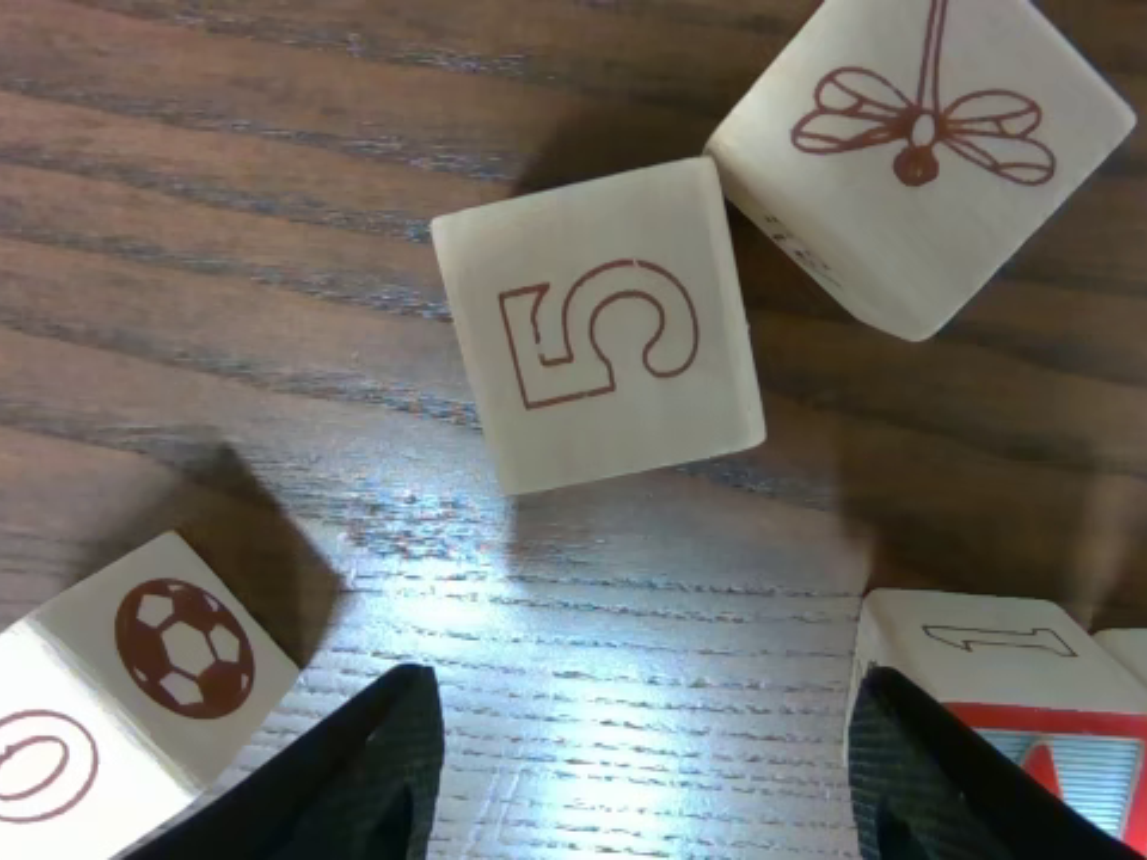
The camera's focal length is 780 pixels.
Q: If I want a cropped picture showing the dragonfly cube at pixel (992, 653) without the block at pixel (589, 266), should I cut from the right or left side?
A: left
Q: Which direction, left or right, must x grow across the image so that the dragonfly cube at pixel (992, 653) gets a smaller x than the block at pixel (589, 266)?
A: left
